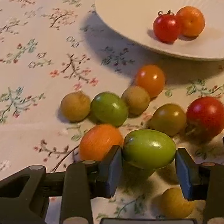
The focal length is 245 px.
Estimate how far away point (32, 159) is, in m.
0.18
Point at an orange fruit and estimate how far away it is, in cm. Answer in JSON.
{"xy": [191, 21], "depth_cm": 30.9}
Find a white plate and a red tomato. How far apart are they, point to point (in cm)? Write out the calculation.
White plate: at (123, 10), depth ~ 31.9 cm
Red tomato: at (167, 28), depth ~ 29.5 cm
Gap across the image ~ 6.7 cm
Depth gap = 31.9 - 29.5 = 2.4 cm
Straight-line distance = sqrt(gap across the image**2 + depth gap**2) = sqrt(6.7**2 + 2.4**2) = 7.1 cm
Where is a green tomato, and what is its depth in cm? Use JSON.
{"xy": [149, 147], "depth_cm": 14.3}
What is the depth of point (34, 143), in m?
0.19
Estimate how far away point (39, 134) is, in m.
0.20
